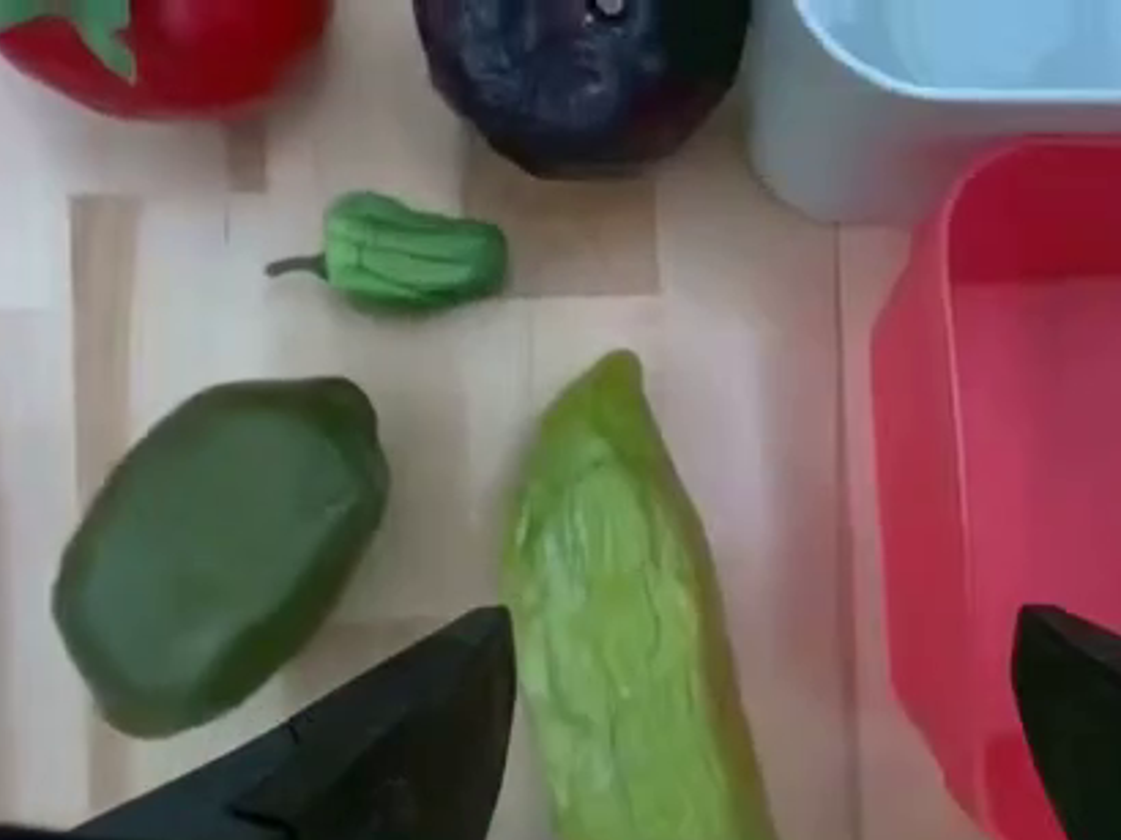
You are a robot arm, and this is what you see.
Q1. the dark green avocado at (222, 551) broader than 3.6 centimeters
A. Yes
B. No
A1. A.

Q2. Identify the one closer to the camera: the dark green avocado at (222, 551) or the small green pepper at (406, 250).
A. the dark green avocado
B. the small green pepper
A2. A.

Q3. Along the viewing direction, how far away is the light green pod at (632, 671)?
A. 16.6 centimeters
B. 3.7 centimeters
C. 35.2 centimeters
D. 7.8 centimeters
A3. A.

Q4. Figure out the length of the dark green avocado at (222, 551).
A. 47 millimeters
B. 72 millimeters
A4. B.

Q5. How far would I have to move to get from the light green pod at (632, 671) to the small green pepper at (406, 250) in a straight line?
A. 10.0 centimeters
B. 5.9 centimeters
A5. A.

